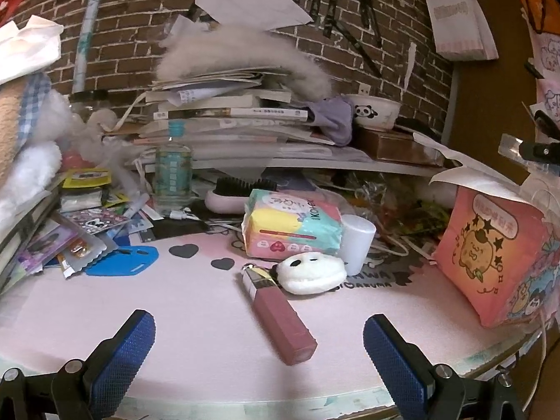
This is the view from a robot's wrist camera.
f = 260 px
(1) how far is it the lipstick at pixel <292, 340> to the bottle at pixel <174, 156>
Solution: About 0.269 metres
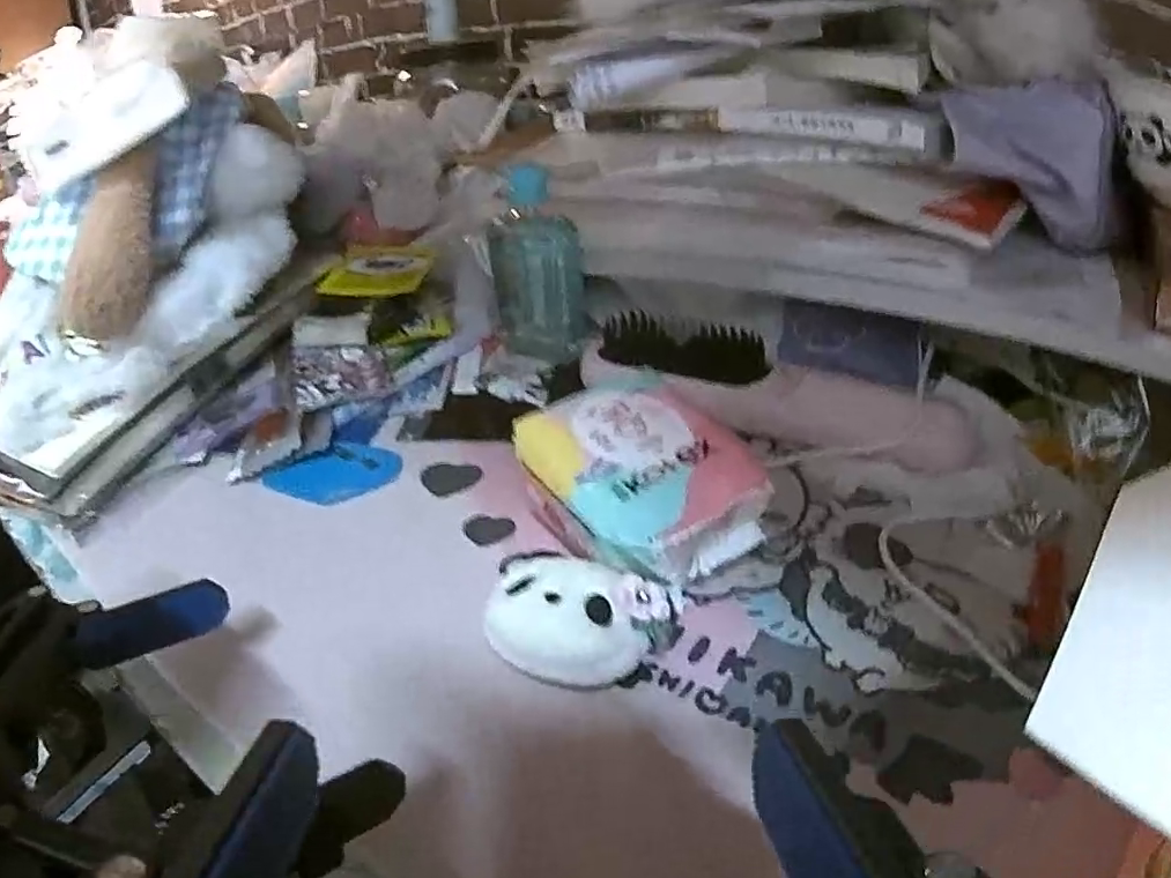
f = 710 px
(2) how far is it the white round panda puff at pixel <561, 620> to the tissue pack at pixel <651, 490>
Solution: About 0.053 metres
